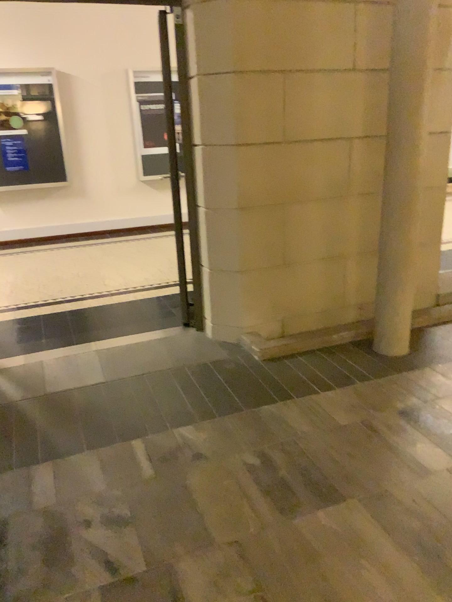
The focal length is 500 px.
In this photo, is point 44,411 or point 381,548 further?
point 44,411

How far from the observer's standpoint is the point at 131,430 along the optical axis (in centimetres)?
248

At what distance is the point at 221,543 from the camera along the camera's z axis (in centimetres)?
180

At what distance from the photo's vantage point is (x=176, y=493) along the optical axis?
2.05 metres

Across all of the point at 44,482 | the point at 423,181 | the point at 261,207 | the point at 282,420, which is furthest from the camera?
the point at 261,207

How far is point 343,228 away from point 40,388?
87.7 inches

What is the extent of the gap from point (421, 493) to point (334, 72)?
2445 mm

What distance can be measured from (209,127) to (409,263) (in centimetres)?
147

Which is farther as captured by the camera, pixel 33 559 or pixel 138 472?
pixel 138 472

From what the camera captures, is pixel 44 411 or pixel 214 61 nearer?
pixel 44 411

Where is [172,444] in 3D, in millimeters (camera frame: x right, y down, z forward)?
(-251, 711, 2361)

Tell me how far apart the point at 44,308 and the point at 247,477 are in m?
2.84

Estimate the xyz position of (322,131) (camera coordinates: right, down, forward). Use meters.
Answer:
(0.62, -1.04, 3.19)

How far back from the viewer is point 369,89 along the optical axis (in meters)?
3.23

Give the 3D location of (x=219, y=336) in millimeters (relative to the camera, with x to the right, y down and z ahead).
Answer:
(-42, 290, 3449)

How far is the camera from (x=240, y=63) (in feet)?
9.48

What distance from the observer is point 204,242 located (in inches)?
130

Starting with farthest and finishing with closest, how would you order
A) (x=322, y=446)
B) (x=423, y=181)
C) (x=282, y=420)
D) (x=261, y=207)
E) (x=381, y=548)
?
(x=261, y=207)
(x=423, y=181)
(x=282, y=420)
(x=322, y=446)
(x=381, y=548)

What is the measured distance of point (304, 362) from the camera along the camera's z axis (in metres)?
3.12

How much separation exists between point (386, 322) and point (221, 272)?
3.60ft

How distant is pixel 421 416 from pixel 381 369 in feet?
1.69

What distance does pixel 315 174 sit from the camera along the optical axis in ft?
10.7

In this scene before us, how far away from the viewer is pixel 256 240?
3254 millimetres
